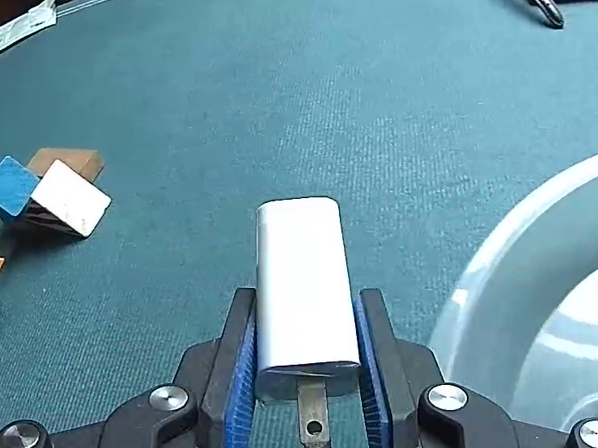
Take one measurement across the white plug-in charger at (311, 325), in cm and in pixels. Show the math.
Physical size ≈ 2.0 cm
Edge pixels: (257, 325), (354, 326)
Size in the image = √((354 − 257)² + (326 − 325)²) = 97 px
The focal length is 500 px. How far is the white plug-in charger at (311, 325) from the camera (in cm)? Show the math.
Distance from the camera = focal length × physical size ÷ size in the image = 500 × 2.0 ÷ 97 = 10.3 cm
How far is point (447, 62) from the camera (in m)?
0.300
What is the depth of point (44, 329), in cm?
22.0
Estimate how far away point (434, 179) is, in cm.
23.4
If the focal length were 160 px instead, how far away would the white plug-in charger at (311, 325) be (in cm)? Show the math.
Distance from the camera = focal length × physical size ÷ size in the image = 160 × 2.0 ÷ 97 = 3.3 cm
